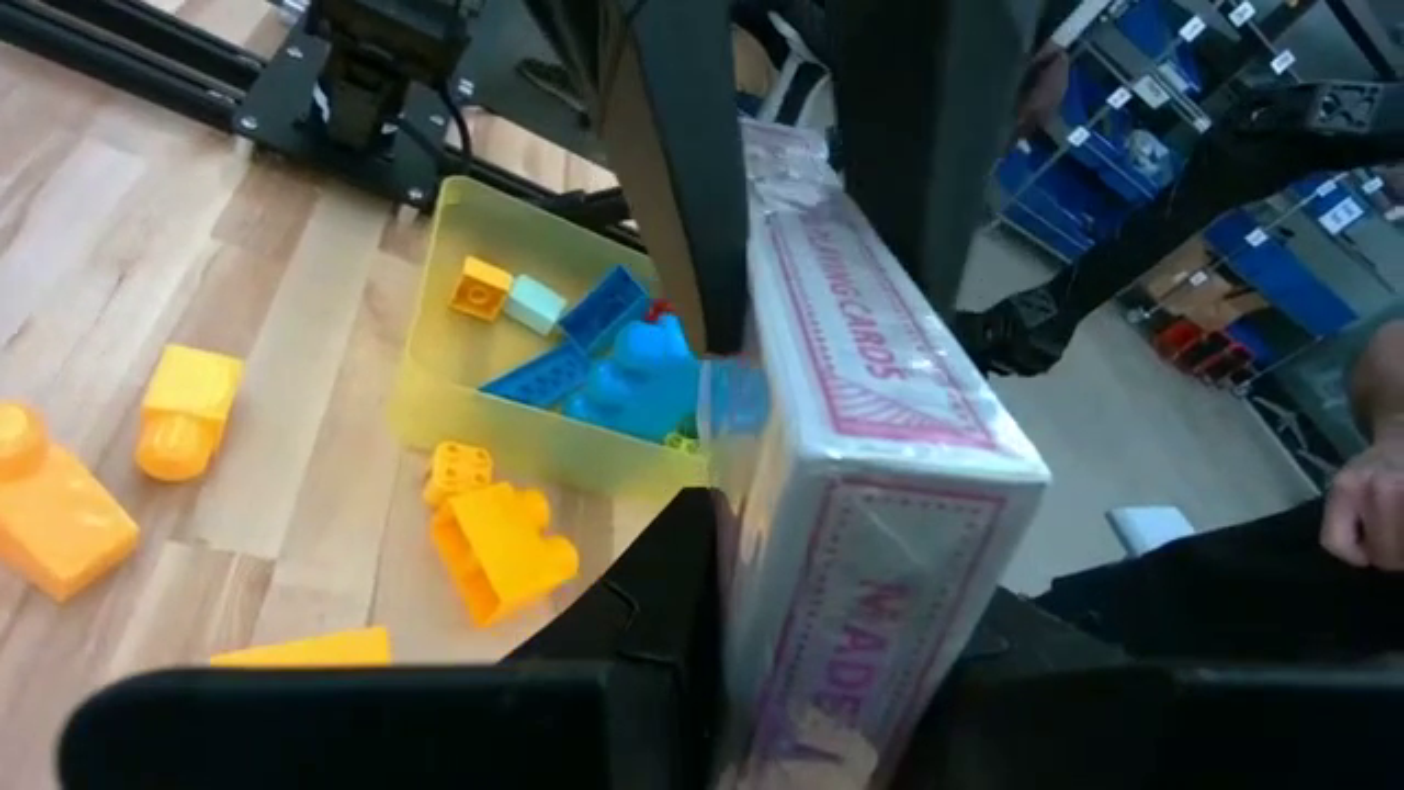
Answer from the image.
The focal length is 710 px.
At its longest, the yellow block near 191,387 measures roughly 6.0 cm.
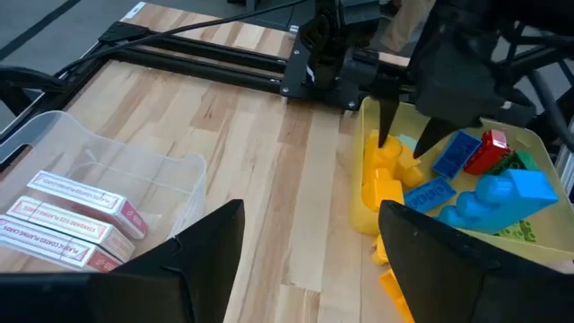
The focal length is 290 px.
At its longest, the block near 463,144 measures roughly 6.4 cm.
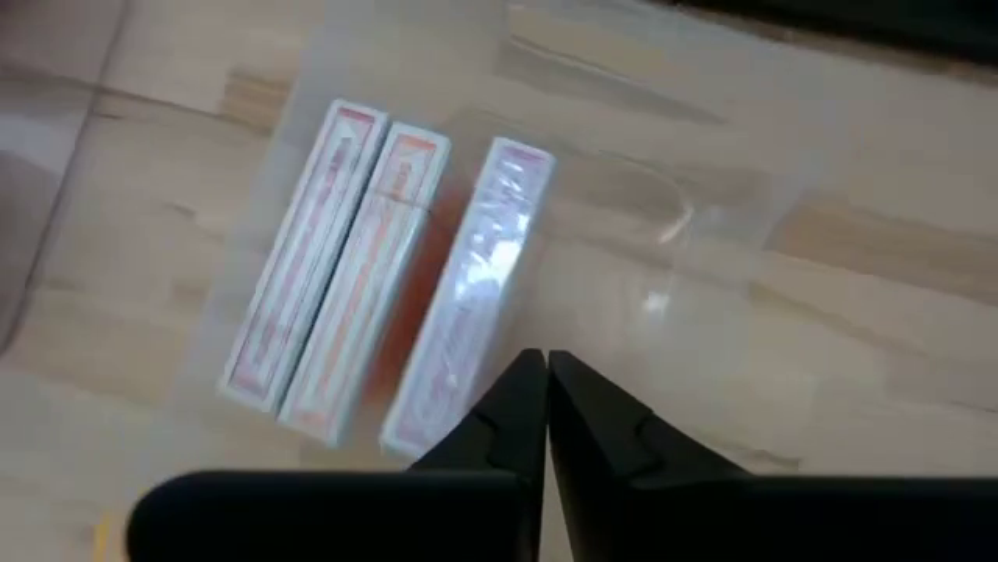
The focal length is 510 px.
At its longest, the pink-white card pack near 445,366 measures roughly 9.1 cm.
